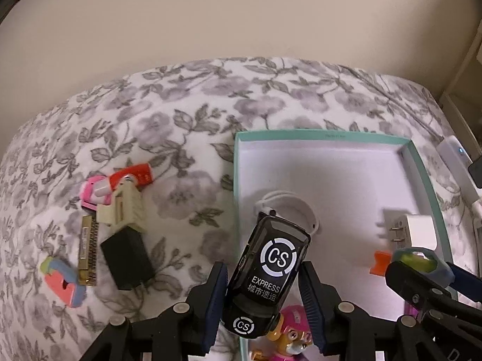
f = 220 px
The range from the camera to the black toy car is 10.4 centimetres.
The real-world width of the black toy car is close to 2.9 centimetres.
